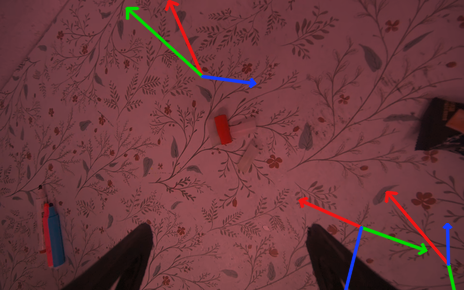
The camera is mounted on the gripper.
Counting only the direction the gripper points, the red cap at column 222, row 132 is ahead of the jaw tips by 14 cm.
